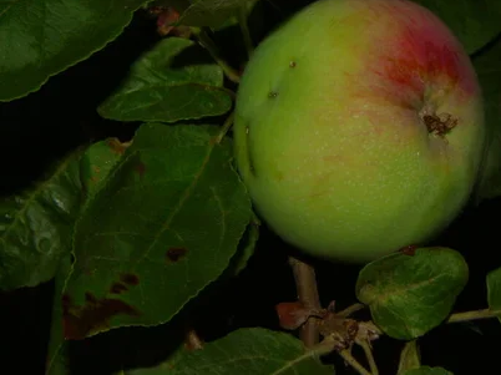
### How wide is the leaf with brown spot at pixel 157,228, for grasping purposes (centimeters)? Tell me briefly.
Maybe 3.8 cm.

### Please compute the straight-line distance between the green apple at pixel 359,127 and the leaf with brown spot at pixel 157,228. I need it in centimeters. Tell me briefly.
Estimated: 5.7 cm.

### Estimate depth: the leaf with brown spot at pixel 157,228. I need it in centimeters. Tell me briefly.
Around 38.9 cm.

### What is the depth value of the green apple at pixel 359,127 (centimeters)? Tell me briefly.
38.4 cm from the camera.

